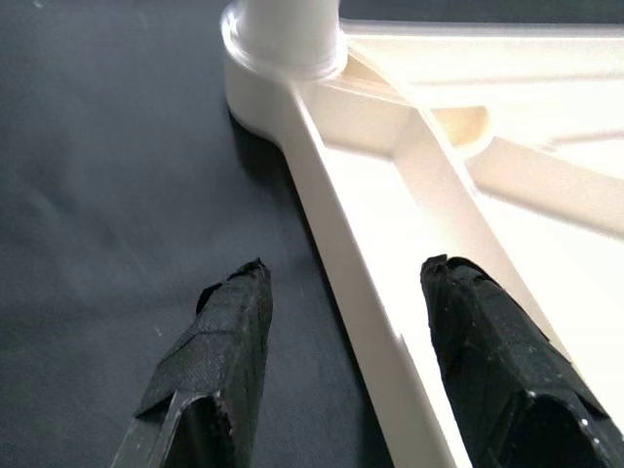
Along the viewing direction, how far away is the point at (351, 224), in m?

0.129 m

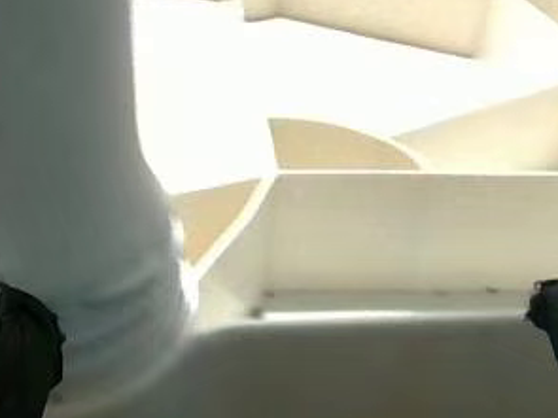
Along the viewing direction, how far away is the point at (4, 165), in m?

0.090 m

